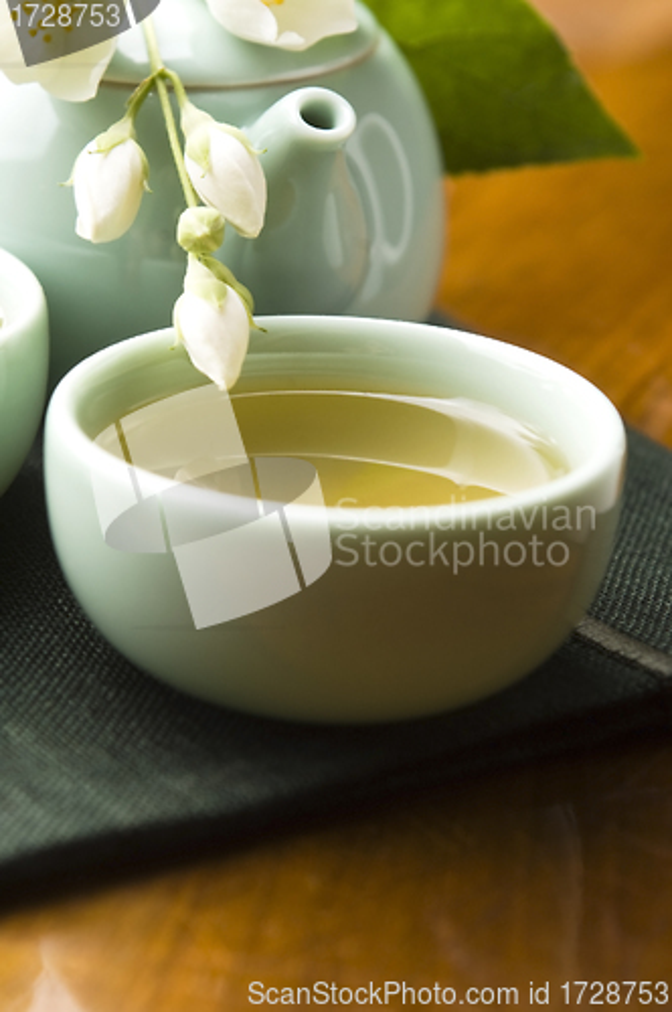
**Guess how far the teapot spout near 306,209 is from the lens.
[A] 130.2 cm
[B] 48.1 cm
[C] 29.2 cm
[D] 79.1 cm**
[C]

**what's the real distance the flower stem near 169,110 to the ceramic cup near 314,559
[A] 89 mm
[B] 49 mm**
[A]

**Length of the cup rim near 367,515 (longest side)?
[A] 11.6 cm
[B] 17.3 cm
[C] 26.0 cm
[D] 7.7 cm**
[D]

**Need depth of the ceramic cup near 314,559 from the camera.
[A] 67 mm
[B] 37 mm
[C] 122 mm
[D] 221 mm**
[D]

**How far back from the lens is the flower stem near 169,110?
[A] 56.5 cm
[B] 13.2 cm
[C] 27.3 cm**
[C]

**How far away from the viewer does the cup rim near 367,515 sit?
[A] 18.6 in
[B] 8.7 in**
[B]

